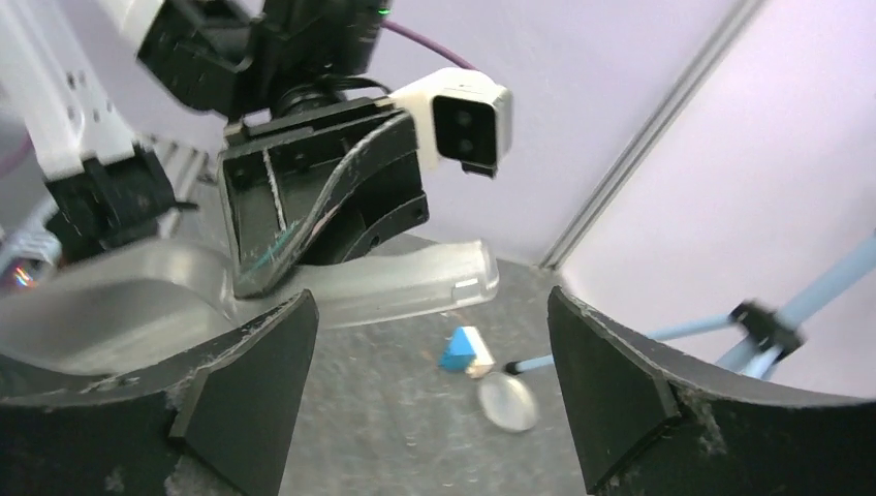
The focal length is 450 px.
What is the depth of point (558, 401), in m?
0.634
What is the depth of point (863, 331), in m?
0.513
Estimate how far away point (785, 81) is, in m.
0.647
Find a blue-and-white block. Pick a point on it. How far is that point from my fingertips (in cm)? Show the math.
Where the fingertips would meet: at (431, 299), depth ~ 15.0 cm
Blue-and-white block: at (466, 355), depth ~ 58.6 cm
Ahead = object depth - fingertip depth = 58.6 - 15.0 = 43.6 cm
Right of the fingertips ~ 4.2 cm
Down from the fingertips ~ 12.3 cm
Distance = sqrt(ahead**2 + right**2 + down**2) = sqrt(43.6**2 + 4.2**2 + 12.3**2) = 45.5 cm
